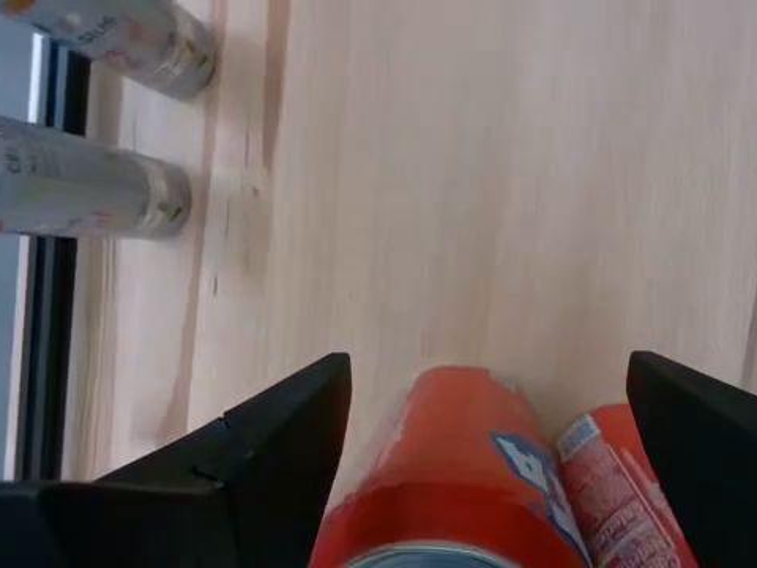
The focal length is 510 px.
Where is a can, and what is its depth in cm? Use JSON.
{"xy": [32, 182], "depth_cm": 23.1}
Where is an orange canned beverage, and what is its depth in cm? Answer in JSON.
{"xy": [628, 526], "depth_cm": 12.9}
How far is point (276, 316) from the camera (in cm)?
21.5
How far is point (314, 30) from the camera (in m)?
0.20
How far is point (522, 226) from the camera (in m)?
0.20
